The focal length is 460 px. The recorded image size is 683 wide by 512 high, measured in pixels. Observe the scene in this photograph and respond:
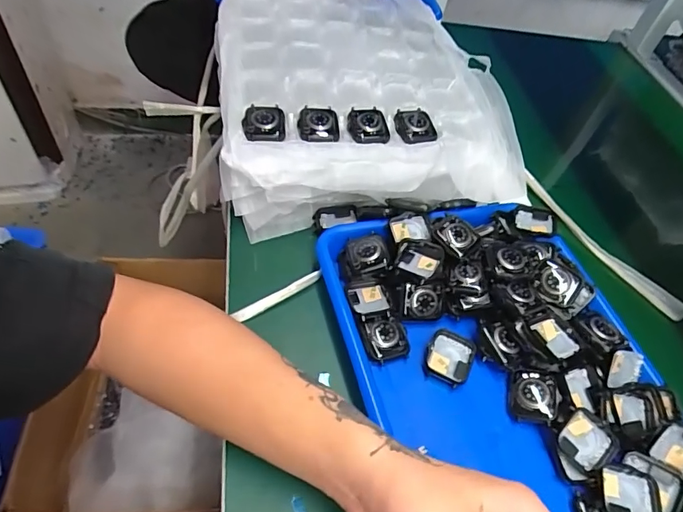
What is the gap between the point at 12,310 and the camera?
298 mm

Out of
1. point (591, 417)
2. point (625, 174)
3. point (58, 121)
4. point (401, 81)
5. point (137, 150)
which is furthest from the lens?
point (137, 150)

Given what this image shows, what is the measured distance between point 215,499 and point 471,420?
2.298ft

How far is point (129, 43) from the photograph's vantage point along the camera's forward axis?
3.223 ft

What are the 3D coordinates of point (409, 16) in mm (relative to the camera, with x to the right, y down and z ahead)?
(90, -313, 593)

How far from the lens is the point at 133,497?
0.881 m

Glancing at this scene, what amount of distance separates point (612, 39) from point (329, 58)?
68.6cm

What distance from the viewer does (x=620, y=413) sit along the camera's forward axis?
0.359m

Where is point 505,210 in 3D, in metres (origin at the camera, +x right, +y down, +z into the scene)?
(0.173, -0.048, 0.473)

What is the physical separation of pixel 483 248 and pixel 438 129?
129mm

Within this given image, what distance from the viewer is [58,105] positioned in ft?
4.595

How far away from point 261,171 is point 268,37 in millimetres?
207

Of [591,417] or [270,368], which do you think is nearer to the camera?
[270,368]

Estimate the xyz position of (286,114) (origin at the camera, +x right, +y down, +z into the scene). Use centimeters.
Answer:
(-5.3, -13.7, 44.4)

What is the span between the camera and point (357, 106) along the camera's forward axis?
470 mm

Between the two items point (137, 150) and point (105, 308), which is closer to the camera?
point (105, 308)

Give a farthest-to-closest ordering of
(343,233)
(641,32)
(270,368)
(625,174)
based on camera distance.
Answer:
(625,174), (641,32), (343,233), (270,368)

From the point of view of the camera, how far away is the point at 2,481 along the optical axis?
70.3 centimetres

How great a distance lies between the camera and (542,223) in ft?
1.519

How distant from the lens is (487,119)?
48.0cm

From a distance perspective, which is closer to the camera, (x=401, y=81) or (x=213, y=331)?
(x=213, y=331)

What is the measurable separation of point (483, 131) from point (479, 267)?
6.31 inches

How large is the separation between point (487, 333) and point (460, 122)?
9.12 inches
